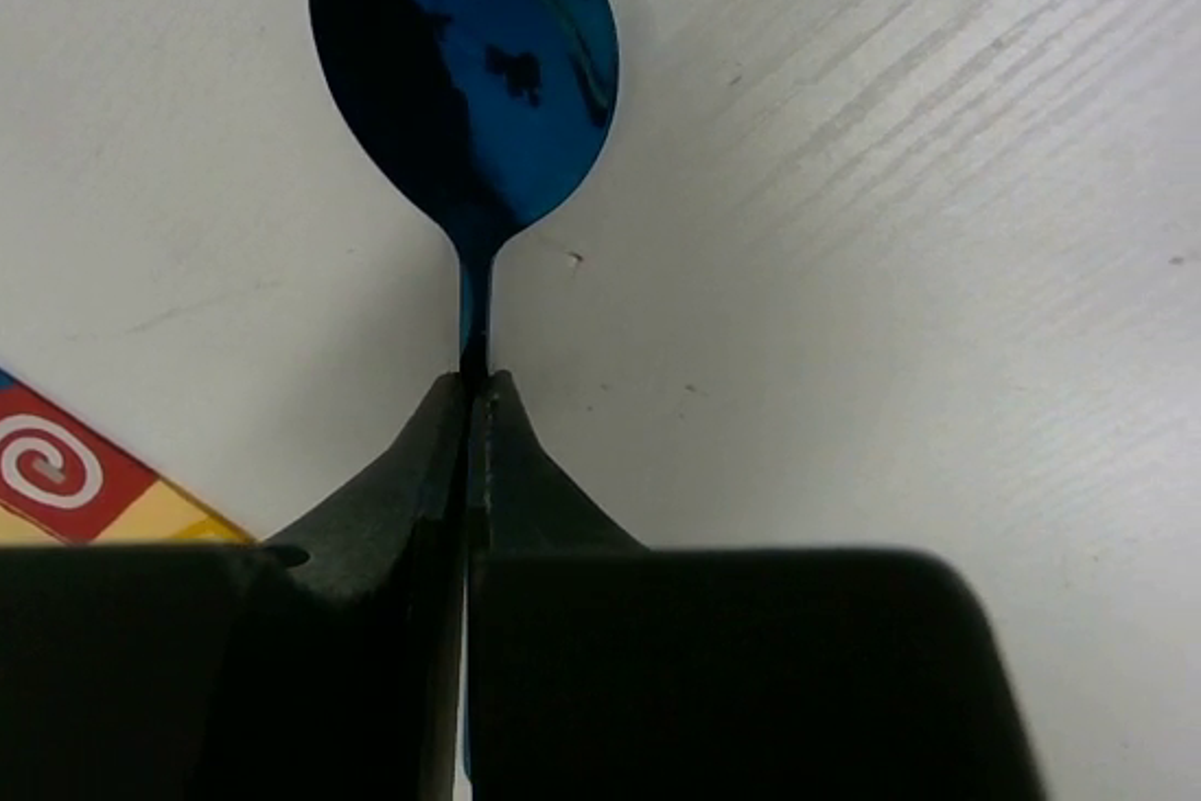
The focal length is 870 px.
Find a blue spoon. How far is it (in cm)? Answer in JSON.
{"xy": [464, 57], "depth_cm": 12.1}
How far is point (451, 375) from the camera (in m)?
0.14
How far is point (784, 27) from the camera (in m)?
0.12
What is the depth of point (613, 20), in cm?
12.2
